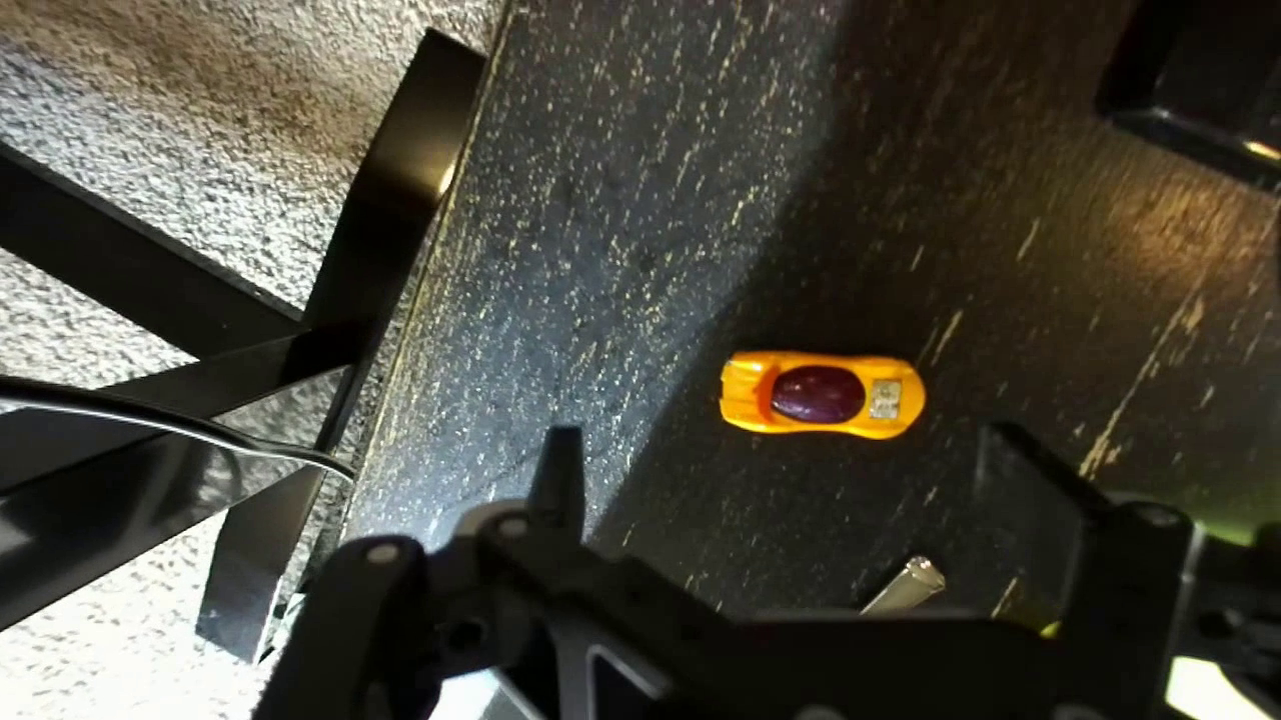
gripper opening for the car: 0.027 metres
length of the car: 0.074 metres
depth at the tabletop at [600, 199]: 0.280 metres
